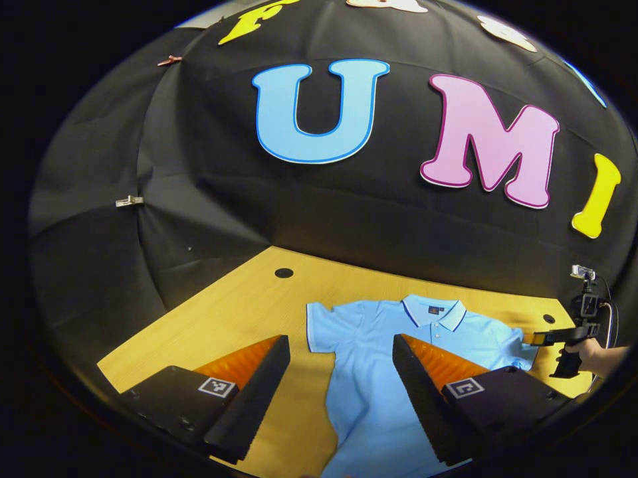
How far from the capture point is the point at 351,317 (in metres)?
0.419

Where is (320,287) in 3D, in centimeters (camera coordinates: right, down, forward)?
(0.2, 13.6, 51.7)

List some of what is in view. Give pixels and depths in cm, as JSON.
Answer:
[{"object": "wooden table", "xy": [230, 318], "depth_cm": 39.1}, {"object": "light blue polo shirt", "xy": [377, 358], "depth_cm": 30.3}]

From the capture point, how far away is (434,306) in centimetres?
45.7

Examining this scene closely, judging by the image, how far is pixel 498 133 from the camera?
267mm

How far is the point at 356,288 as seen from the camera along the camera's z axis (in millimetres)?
517

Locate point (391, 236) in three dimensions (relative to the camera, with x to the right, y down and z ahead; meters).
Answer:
(0.176, -0.007, 0.508)

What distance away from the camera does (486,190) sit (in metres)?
0.343

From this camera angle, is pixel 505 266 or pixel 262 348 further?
pixel 505 266

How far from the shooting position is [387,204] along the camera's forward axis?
457 mm

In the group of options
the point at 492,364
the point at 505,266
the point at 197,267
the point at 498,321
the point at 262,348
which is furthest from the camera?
the point at 197,267

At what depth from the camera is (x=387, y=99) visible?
0.333m

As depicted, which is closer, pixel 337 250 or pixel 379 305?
pixel 379 305

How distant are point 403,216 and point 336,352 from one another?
13.92 inches

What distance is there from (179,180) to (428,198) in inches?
28.27

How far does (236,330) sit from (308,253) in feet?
1.198

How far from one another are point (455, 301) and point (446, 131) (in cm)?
46.5

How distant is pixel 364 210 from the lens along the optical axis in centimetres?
49.0
